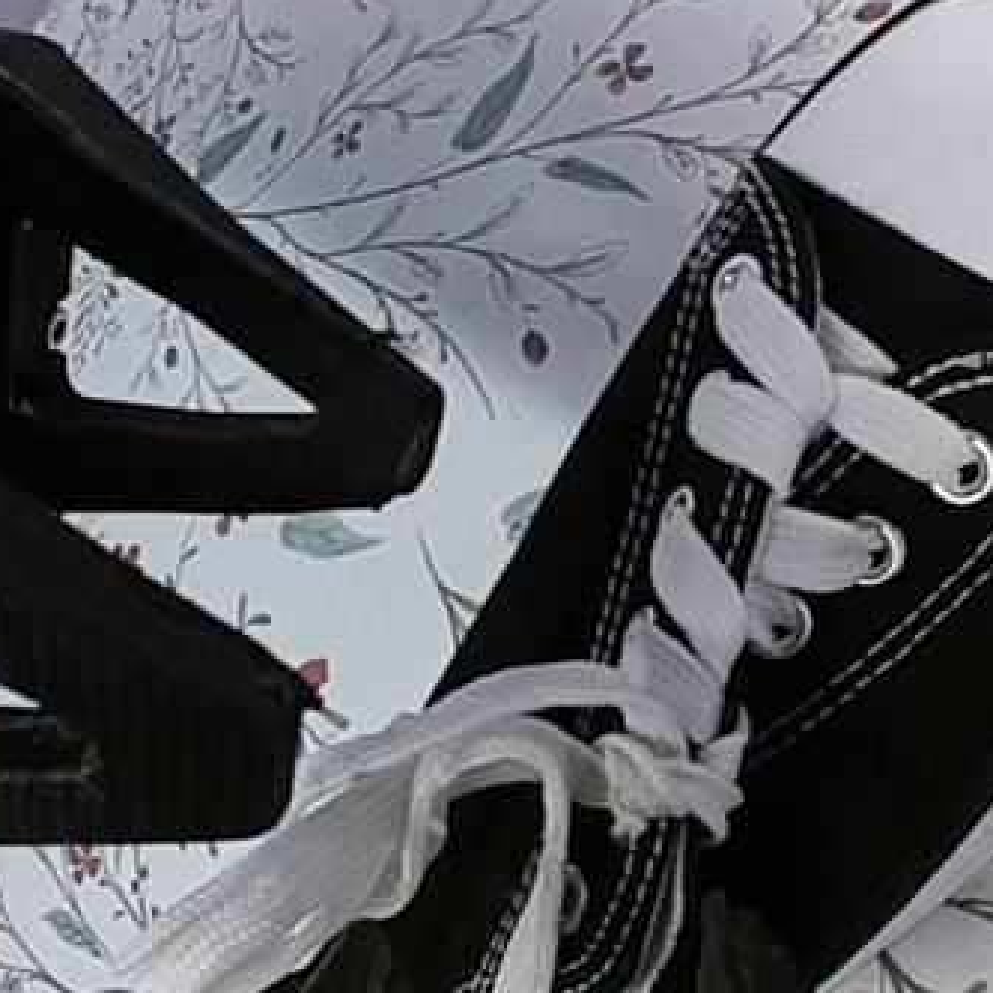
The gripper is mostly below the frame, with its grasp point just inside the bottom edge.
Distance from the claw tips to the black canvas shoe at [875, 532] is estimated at 6.5 centimeters.
